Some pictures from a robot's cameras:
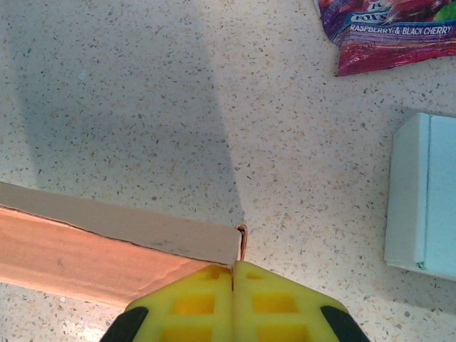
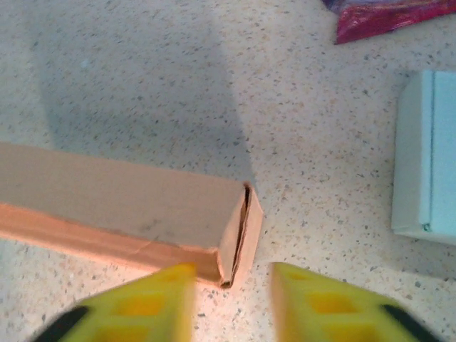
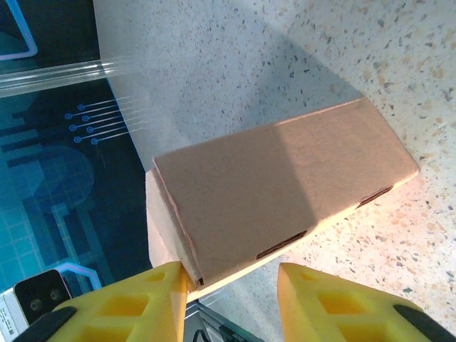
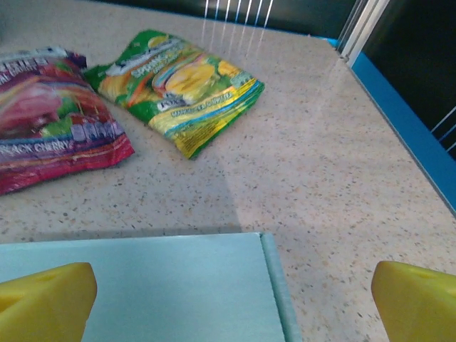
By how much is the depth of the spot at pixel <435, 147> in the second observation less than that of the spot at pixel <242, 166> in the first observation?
0.065 meters

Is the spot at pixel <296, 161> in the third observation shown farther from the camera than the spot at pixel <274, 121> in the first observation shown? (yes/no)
No

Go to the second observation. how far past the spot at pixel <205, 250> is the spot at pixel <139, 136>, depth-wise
0.141 meters

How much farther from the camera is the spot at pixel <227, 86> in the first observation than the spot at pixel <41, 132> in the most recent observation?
0.054 meters

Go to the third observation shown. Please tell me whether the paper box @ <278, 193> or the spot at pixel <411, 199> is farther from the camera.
The spot at pixel <411, 199>

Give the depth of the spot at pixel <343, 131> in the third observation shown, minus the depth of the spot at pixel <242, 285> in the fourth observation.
-0.033 meters

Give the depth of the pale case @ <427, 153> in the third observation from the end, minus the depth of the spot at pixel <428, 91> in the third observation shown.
0.059 meters

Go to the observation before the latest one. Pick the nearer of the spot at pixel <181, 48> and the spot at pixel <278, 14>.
The spot at pixel <278, 14>

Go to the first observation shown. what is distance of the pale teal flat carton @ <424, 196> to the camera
0.172 meters

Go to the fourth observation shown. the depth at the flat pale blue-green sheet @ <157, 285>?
0.137 meters

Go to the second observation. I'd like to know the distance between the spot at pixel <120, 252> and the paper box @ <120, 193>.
0.025 meters

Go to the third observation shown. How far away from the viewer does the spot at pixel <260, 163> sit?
0.095 meters

